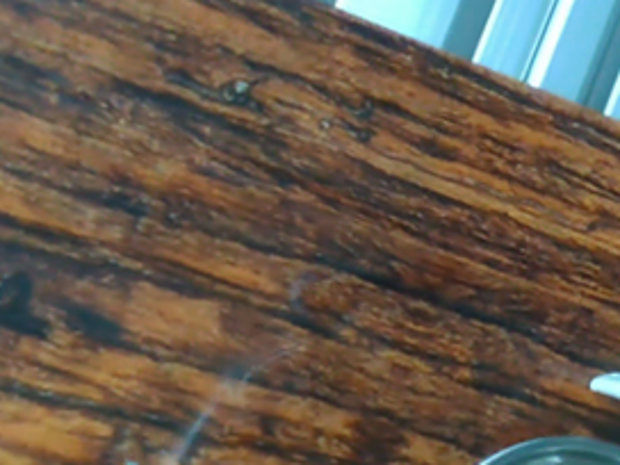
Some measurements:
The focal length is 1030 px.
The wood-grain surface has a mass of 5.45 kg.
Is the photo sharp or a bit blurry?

A bit blurry.

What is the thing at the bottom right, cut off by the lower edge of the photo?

It is something with a rounded, shiny metallic-looking rim, but only its top edge shows.

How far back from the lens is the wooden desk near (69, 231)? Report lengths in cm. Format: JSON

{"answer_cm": 27.9}

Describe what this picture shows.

A dark brown, streaky wood-grain surface fills most of the view, with pale ridged panels at the top right and the edge of a round-rimmed object at the bottom right.

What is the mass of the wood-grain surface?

The wood-grain surface has a mass of 5.45 kg.

